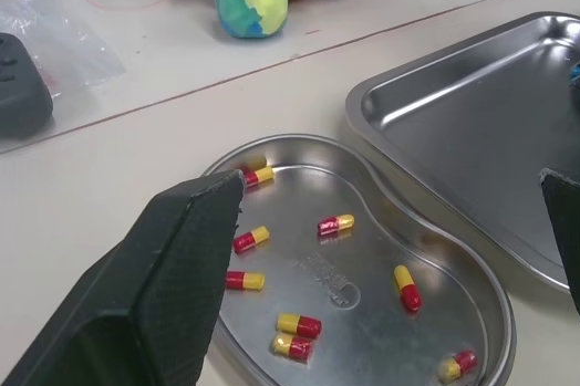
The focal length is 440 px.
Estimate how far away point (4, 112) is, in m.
0.253
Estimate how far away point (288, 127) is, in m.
0.303
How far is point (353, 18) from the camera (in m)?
0.448
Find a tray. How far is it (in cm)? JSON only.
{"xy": [377, 354], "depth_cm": 19.1}
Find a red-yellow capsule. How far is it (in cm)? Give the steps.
Position in the image: (410, 293)
Endpoints: (397, 266), (416, 310)
Size in the image = √((416 − 397)² + (310 − 266)²) = 48 px
True size ≈ 2.3 cm
Distance = focal length × true size ÷ size in the image = 440 × 2.3 ÷ 48 = 21.1 cm
